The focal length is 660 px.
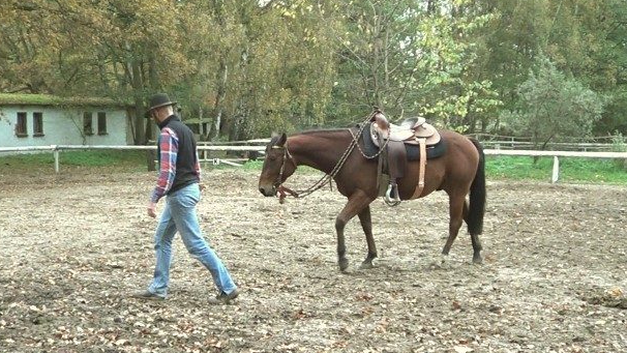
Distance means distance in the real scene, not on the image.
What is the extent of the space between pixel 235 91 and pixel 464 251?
18601 millimetres

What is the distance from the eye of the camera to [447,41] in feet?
46.2

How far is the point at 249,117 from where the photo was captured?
29.0 metres

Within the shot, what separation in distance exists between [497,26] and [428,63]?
20639 millimetres

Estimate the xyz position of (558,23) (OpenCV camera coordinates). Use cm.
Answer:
(1215, -761, 3274)

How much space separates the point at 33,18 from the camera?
626 inches

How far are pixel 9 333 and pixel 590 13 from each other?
34486 mm

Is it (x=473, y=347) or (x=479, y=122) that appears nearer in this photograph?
(x=473, y=347)

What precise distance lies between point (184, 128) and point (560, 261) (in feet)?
16.1

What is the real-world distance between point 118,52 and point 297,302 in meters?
21.5

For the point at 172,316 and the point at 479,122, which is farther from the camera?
the point at 479,122

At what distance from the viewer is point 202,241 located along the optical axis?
583 cm

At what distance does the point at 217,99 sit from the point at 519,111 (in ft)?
40.7

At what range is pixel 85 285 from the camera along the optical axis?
635 centimetres

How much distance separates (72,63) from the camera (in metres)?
28.6

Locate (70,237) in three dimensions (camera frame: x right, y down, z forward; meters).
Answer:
(-3.46, 0.87, 9.36)

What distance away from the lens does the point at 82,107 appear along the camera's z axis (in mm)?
31034

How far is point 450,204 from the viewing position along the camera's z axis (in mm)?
8186

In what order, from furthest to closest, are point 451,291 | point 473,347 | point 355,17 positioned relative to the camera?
point 355,17, point 451,291, point 473,347

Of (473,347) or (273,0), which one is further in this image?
(273,0)

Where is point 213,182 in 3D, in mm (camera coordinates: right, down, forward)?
(-2689, 167, 17683)

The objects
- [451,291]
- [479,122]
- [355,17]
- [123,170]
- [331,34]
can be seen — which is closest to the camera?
[451,291]

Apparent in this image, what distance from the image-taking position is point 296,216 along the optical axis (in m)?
11.8
